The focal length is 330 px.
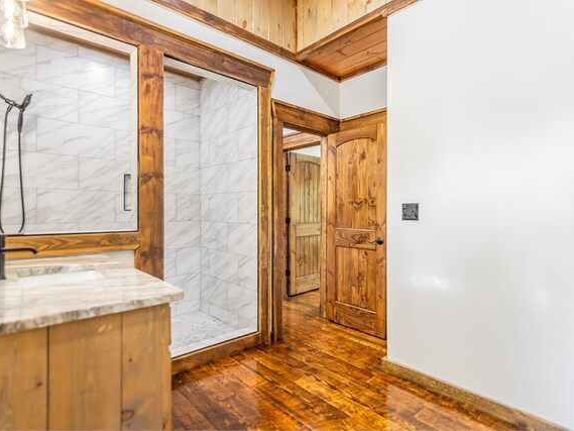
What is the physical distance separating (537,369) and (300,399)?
1.32 meters

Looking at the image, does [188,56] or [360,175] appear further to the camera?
[360,175]

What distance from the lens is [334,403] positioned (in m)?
1.98

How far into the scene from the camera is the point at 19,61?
8.82ft

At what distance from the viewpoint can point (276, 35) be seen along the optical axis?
2967mm

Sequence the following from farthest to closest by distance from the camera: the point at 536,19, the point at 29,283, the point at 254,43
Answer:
the point at 254,43
the point at 536,19
the point at 29,283

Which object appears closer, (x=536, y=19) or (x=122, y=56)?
(x=536, y=19)

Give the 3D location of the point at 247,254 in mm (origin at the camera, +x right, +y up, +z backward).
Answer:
(-365, -365, -3051)

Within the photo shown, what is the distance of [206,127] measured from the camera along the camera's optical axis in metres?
3.78

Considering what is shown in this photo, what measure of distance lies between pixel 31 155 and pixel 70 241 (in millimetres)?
1400

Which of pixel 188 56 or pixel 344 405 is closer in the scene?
pixel 344 405

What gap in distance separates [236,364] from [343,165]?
83.0 inches

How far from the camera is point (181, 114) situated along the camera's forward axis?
3.75 meters

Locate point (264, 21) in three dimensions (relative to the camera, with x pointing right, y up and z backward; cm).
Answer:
(-19, 169, -287)

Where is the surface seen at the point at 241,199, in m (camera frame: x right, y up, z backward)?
(-0.43, 0.15, -3.13)

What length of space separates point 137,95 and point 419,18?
1960mm

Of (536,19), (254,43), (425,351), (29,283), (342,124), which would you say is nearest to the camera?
(29,283)

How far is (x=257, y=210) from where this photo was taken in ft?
9.50

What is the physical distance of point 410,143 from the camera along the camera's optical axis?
2.27 metres

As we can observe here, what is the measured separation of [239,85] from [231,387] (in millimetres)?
2314

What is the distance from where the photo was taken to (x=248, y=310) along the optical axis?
9.94ft

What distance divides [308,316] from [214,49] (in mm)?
2771

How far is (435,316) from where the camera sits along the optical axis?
2153mm
